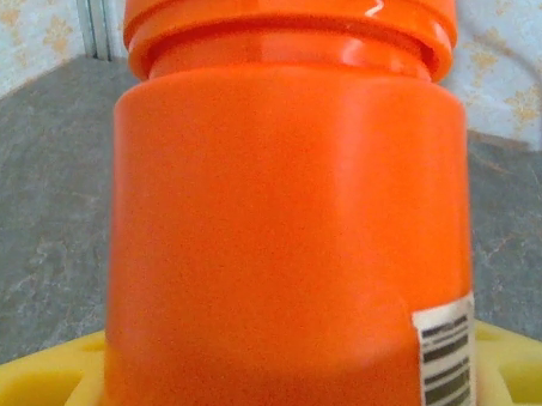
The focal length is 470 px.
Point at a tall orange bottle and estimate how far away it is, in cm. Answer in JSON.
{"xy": [291, 270], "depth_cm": 4.8}
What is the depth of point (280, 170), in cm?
4.9
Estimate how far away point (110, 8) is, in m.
0.694
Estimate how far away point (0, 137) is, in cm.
50.5
